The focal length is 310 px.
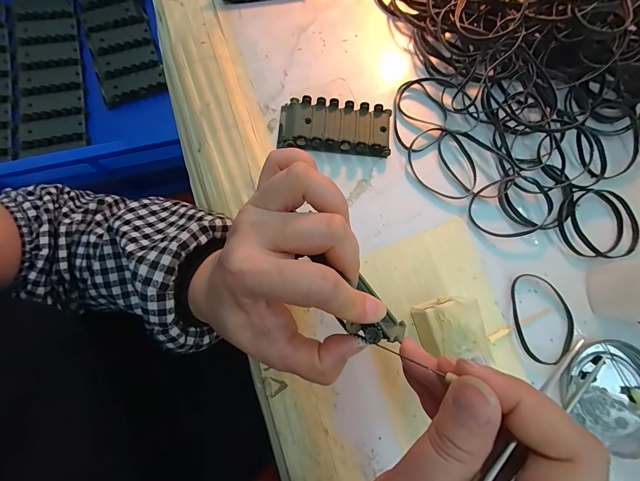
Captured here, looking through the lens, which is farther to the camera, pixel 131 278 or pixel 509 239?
pixel 509 239

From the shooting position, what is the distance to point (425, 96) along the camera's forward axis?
0.29 m

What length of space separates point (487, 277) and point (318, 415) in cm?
17.3

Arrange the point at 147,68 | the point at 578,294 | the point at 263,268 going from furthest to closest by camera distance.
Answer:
the point at 147,68 > the point at 578,294 > the point at 263,268

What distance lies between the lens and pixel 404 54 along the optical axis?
0.30 metres

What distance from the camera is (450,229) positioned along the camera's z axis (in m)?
0.26

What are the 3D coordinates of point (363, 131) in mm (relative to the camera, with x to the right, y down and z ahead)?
(38, -94, 267)

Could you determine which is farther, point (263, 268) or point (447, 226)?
point (447, 226)

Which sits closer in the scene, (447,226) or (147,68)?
(447,226)

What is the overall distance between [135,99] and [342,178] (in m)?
0.39

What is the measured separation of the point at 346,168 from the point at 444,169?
89mm

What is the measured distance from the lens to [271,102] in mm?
282

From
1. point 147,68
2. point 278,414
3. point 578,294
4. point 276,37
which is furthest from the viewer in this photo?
point 147,68

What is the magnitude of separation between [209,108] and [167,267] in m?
0.16

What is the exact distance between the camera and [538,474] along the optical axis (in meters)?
0.10

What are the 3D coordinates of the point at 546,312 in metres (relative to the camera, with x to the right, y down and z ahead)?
(0.185, 0.059, 0.251)

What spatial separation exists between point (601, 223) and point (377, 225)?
0.20m

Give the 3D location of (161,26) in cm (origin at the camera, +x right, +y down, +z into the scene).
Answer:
(-15.6, -21.1, 30.3)

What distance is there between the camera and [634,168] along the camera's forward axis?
0.928 ft

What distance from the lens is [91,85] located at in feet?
1.53

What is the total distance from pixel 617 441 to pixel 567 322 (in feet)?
0.29

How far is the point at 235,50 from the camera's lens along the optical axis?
0.29m

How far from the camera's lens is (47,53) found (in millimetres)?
463
